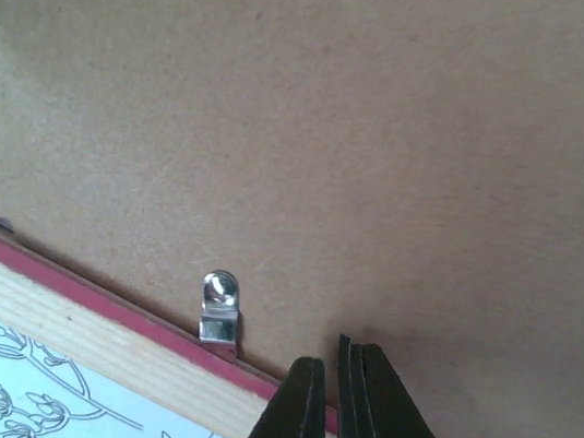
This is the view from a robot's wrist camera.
(1) the depth at point (393, 116)?
Solution: The camera is separated from point (393, 116) by 0.083 m.
(2) What's the z-distance of point (206, 315) from the camera?
Solution: The camera sees point (206, 315) at a depth of 0.102 m.
(3) What distance separates point (133, 158) from point (34, 194)?
Solution: Measured in 3D, the distance from point (133, 158) to point (34, 194) is 0.025 m.
(4) depth from camera for point (57, 161)
Solution: From the look of it, point (57, 161) is 0.100 m from the camera.
